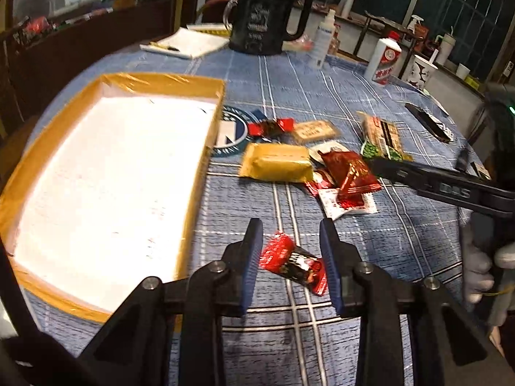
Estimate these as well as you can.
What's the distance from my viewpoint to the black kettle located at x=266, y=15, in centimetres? ~46.5cm
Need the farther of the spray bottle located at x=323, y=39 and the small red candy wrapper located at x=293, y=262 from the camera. the spray bottle
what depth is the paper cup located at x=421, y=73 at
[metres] ~0.599m
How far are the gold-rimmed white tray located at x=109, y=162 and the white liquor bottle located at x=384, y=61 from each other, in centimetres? ~67.6cm
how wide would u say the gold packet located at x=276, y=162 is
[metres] ~0.042m
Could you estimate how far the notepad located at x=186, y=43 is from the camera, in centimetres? ~49.2cm
